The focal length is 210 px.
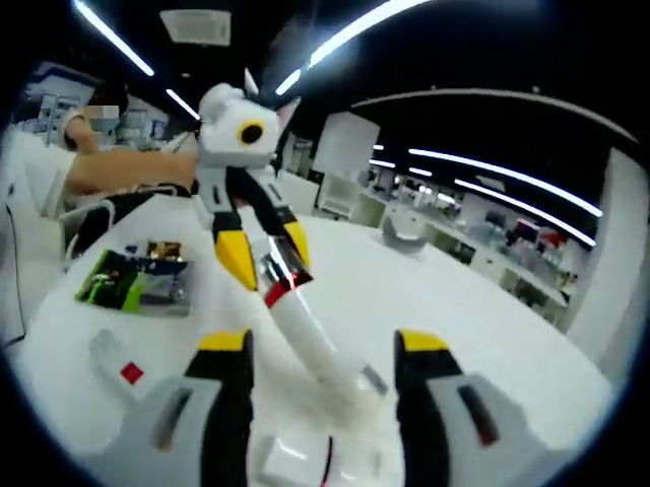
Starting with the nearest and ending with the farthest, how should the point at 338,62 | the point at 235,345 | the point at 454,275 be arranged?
1. the point at 235,345
2. the point at 454,275
3. the point at 338,62

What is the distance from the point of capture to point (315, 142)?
17.648ft

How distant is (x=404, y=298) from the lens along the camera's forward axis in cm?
38.3

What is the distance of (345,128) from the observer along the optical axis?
15.044 feet

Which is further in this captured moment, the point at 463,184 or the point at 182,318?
the point at 463,184

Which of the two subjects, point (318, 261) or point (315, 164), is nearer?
point (318, 261)

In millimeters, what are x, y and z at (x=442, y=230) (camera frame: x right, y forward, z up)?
(1446, 2316, 128)

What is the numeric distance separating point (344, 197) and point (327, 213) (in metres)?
0.36

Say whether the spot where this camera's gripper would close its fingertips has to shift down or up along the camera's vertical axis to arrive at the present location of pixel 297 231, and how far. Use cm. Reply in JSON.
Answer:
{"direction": "up", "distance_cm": 6.4}

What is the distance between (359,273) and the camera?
0.43m

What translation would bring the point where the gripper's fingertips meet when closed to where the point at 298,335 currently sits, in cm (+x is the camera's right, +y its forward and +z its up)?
(-2.8, 0.5, -0.8)

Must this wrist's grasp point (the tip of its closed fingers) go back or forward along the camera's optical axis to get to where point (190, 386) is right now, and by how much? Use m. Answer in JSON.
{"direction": "back", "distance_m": 0.075}

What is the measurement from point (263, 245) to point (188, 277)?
159 millimetres

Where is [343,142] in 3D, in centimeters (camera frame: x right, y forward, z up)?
(47.7, 468.4, 235.6)

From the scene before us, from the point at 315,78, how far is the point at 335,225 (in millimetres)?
4127

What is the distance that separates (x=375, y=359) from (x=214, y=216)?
221 millimetres

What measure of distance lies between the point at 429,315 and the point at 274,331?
0.29 meters

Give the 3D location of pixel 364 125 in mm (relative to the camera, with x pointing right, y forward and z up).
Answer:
(981, 4579, 2827)

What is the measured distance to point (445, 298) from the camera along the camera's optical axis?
438mm

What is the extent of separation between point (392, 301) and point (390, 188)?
537.0cm

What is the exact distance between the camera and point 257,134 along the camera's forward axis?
0.17 meters

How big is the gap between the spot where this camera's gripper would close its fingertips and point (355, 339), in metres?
0.13

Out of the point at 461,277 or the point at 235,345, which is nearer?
the point at 235,345

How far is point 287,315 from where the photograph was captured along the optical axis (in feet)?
0.45

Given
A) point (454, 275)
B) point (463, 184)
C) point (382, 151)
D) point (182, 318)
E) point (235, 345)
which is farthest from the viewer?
point (382, 151)

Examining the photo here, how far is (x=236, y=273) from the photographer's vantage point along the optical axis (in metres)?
0.14

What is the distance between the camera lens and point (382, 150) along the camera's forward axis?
205.98 inches
